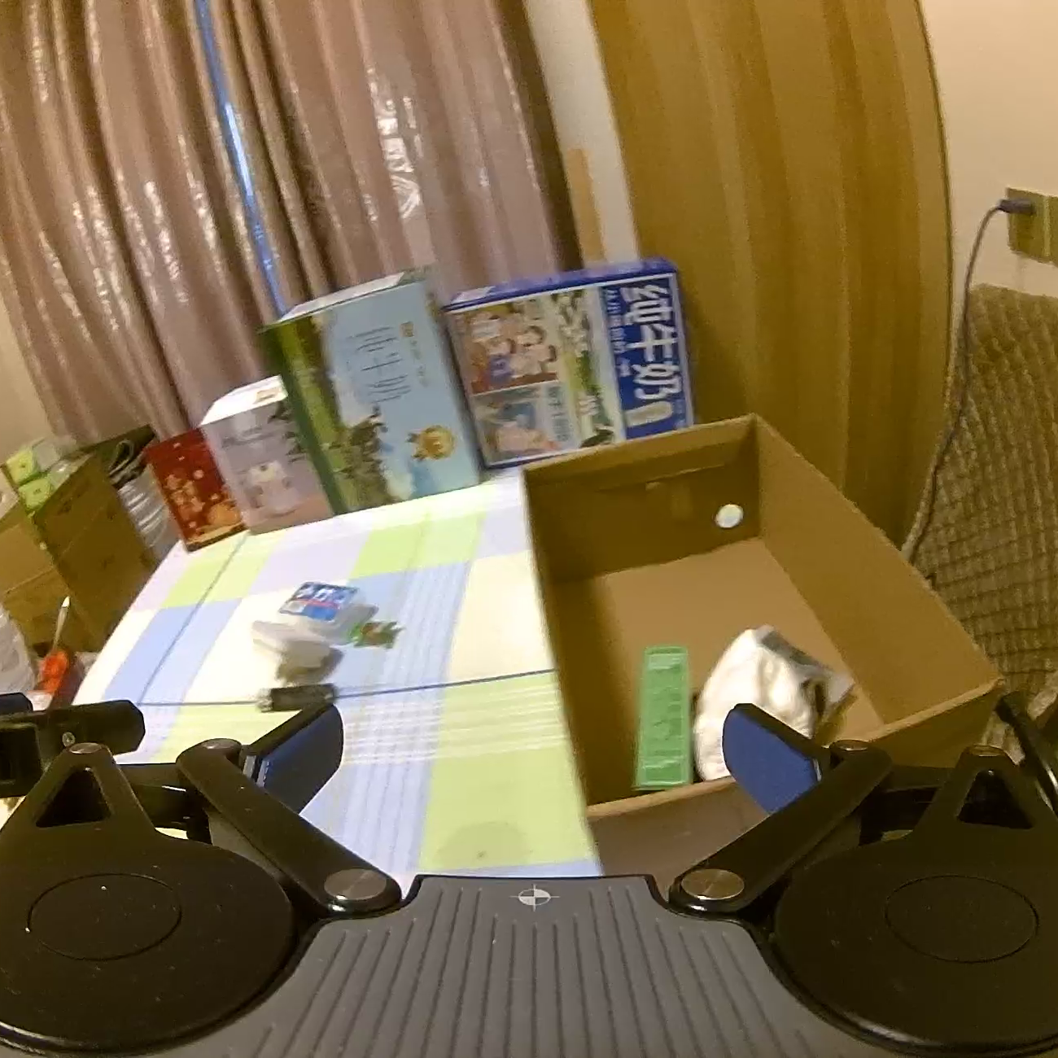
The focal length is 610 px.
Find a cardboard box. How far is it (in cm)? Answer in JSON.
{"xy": [568, 361], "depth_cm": 69.7}
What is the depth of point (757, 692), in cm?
32.7
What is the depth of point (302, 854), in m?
0.06
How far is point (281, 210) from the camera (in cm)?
128.7
